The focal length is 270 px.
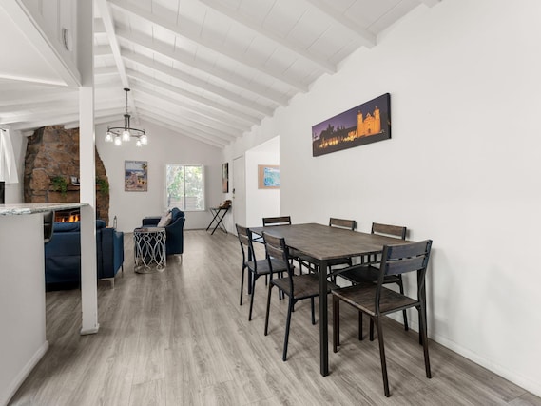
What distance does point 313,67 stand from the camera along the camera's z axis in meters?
3.23

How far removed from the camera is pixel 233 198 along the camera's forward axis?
7.24 meters

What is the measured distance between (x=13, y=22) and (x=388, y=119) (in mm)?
2546

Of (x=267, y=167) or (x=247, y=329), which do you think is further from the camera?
(x=267, y=167)

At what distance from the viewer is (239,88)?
4195 millimetres

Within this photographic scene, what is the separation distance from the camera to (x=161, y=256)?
4007 millimetres

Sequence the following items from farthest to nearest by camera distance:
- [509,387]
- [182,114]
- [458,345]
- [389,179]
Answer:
1. [182,114]
2. [389,179]
3. [458,345]
4. [509,387]

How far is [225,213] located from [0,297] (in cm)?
638

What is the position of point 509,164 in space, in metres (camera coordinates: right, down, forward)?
(1.36, -0.22, 1.63)

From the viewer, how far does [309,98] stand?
362cm

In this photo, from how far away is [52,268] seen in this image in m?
2.89

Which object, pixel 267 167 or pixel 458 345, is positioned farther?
pixel 267 167

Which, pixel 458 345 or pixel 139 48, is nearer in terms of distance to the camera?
pixel 458 345

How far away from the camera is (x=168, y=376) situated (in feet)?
5.32

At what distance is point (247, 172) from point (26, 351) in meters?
5.14

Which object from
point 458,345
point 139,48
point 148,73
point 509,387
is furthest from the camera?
point 148,73

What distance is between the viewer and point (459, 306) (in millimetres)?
1923

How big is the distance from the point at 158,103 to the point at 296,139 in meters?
3.67

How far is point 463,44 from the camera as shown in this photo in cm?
185

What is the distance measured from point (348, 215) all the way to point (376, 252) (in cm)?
117

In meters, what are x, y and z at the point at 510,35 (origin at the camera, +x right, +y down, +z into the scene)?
(1.35, -0.95, 1.62)

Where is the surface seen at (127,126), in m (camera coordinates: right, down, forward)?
(-2.59, -1.38, 4.83)

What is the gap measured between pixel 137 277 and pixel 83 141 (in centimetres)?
208
